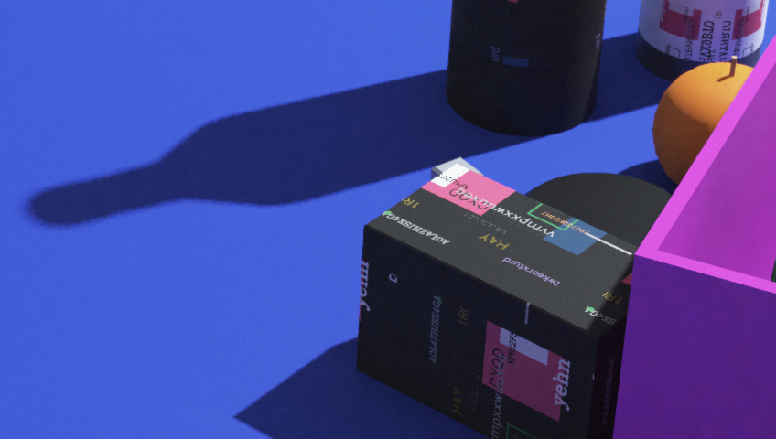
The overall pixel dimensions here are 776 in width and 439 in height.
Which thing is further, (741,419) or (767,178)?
(767,178)

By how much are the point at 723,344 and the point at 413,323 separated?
8.14 inches

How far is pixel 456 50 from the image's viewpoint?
54.55 inches

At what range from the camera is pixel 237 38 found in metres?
1.451

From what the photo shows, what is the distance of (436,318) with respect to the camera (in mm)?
1174

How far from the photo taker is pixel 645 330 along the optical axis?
3.348 feet

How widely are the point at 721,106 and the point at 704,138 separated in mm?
17

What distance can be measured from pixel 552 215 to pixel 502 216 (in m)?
0.021

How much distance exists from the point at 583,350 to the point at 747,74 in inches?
9.75

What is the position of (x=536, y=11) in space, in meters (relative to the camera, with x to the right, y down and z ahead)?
(0.071, -0.100, 1.346)

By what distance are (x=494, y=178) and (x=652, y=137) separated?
79 mm

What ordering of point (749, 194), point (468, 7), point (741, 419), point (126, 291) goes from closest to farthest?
point (741, 419) → point (749, 194) → point (126, 291) → point (468, 7)

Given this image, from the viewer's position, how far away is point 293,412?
1.195m

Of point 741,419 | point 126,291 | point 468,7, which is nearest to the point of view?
point 741,419

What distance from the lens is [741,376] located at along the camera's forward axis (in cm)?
101.4

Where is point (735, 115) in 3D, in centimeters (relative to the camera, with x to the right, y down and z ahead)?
(13.4, -4.0, 108.7)

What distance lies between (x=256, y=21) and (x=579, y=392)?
1.305ft

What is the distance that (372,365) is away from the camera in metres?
1.212

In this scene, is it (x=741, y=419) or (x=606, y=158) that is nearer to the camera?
(x=741, y=419)

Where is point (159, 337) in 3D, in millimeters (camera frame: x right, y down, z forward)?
(-100, 52, 1234)

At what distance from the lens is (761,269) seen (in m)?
1.215

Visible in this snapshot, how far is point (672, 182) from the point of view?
4.454ft
